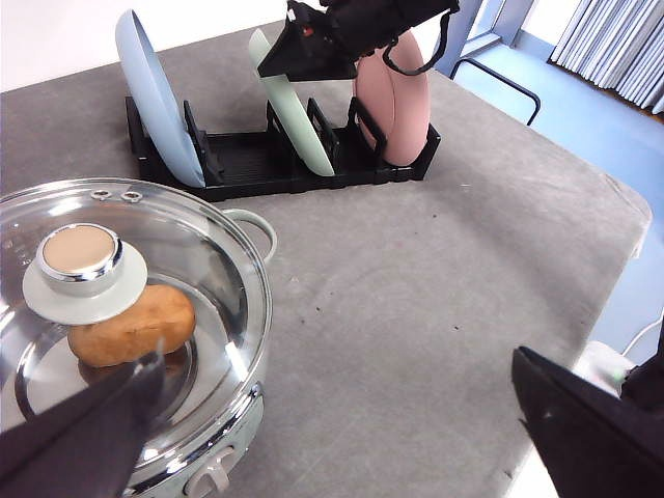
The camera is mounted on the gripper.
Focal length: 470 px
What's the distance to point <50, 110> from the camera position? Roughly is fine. 65 centimetres.
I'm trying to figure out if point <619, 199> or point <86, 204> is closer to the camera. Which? Point <86, 204>.
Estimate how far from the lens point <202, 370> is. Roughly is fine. 41 centimetres.
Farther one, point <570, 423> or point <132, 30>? Point <132, 30>.
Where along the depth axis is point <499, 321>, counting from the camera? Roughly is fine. 57 centimetres.
